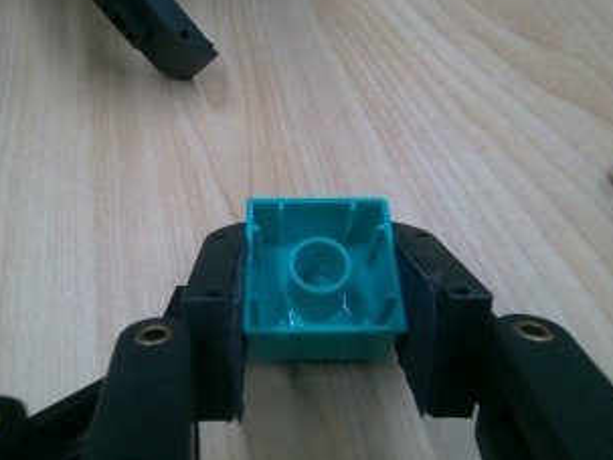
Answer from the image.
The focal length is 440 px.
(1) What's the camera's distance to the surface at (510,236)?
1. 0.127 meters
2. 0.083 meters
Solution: 1
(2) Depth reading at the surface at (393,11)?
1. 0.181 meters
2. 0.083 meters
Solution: 1
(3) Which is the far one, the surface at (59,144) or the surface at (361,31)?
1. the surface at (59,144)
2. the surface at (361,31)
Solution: 2
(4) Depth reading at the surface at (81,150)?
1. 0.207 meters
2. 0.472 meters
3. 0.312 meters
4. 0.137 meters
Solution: 4
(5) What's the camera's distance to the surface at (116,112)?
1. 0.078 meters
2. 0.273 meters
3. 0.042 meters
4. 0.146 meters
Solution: 4
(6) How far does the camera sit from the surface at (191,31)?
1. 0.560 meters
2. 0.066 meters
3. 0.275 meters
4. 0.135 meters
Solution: 4
